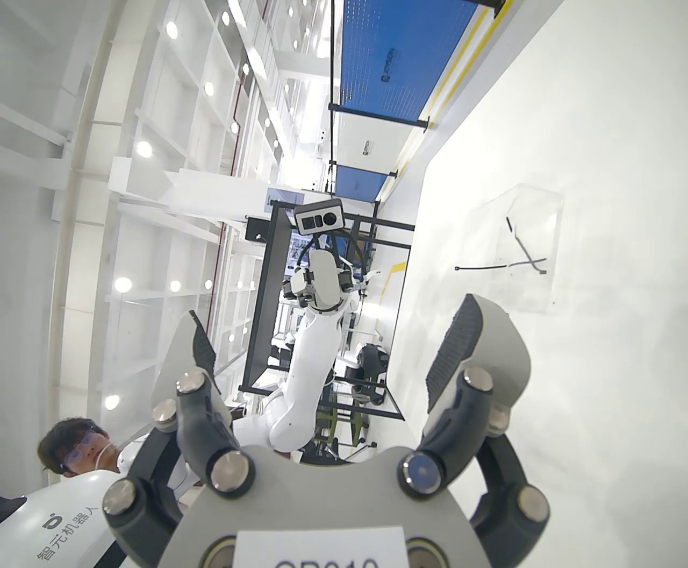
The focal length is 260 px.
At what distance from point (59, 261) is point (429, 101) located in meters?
3.393

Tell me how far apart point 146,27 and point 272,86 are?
2125 mm

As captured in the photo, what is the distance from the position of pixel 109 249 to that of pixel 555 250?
2.963 meters

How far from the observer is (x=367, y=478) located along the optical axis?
0.056 m

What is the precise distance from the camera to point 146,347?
10.134 ft

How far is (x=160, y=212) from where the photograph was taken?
9.224 feet

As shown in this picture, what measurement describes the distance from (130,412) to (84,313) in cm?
162.9

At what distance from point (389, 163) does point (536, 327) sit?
11.333 ft

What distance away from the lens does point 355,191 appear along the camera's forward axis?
4087 millimetres

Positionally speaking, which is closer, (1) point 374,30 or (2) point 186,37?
(1) point 374,30

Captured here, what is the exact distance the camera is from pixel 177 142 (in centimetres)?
296.6

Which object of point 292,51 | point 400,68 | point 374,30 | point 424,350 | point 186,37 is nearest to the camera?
point 424,350

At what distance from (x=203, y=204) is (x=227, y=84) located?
2.236 metres

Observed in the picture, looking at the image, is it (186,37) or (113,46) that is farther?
(186,37)

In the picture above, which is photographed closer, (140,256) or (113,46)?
(113,46)

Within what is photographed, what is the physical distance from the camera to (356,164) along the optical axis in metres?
3.454

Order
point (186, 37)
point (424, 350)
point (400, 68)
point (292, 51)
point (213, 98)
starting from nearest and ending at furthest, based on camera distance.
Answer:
1. point (424, 350)
2. point (400, 68)
3. point (186, 37)
4. point (213, 98)
5. point (292, 51)

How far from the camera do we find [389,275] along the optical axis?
288.4 centimetres

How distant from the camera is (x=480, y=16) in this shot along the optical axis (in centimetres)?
148.9

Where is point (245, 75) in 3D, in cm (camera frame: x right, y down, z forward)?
(-142.9, -301.6, 371.4)

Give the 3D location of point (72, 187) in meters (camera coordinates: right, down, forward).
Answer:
(-2.224, -0.753, 2.002)

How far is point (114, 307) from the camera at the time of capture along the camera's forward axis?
253.0 cm

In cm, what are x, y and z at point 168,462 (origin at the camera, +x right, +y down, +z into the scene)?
(-4.8, 5.1, 6.9)
